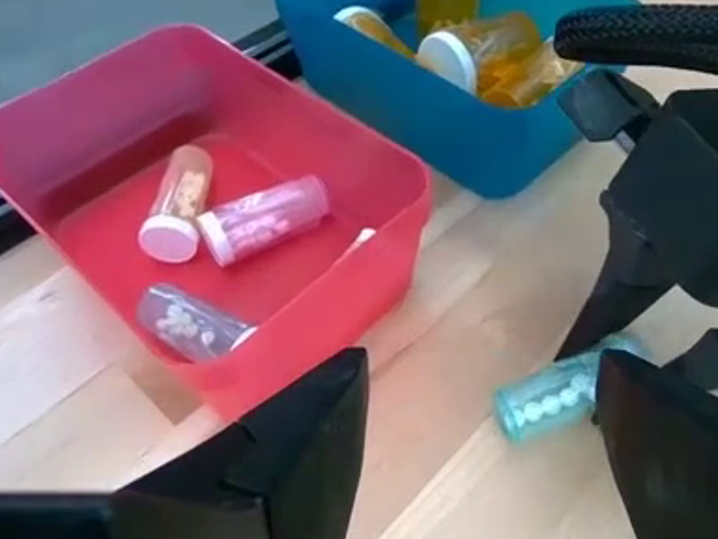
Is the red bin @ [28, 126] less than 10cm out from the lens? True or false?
False.
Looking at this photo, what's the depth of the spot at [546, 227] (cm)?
31.6
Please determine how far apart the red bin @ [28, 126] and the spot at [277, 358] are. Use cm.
17.2
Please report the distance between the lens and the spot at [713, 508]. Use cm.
6.4
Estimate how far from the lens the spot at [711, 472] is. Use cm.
6.4
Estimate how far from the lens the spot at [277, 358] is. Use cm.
22.9
